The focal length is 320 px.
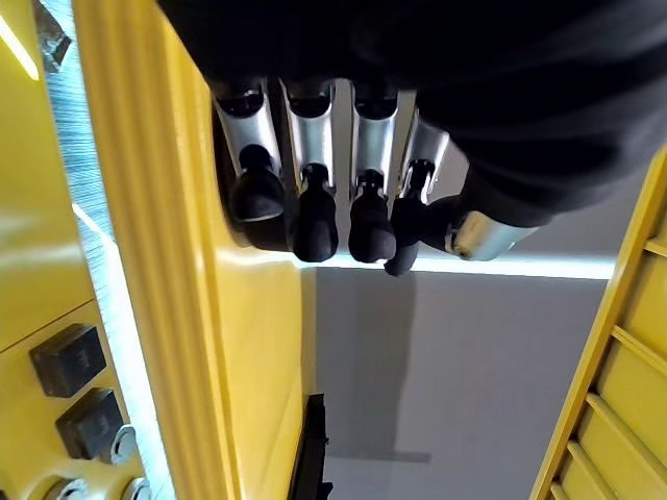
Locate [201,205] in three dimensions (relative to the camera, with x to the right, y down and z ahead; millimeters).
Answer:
(-81, -38, 189)

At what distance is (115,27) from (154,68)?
0.027 meters

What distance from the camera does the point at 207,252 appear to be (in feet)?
0.654

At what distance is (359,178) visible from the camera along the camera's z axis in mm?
141

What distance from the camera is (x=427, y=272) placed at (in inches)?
36.50

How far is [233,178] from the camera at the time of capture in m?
0.212

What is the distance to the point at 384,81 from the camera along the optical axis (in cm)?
6.0

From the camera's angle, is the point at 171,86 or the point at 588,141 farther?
the point at 171,86

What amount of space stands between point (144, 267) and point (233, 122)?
138 mm

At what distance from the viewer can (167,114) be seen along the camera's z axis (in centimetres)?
17.0

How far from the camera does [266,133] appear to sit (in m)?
0.110

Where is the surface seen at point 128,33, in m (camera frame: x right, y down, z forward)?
(-0.105, -0.118, 0.160)

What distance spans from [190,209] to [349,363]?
0.934 meters

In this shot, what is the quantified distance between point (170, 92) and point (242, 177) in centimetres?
9.2

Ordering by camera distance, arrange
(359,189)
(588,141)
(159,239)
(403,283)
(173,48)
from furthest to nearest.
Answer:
(403,283)
(159,239)
(173,48)
(359,189)
(588,141)

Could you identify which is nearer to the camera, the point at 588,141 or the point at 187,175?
the point at 588,141

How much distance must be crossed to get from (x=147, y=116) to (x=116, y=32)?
40 millimetres

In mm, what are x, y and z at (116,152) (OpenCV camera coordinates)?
(-124, -66, 180)

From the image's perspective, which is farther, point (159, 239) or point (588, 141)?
point (159, 239)

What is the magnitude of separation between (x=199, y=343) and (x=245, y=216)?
0.127m

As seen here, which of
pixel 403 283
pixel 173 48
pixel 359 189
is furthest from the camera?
pixel 403 283

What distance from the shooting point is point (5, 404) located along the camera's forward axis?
518mm

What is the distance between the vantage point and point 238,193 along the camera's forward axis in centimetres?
11.8
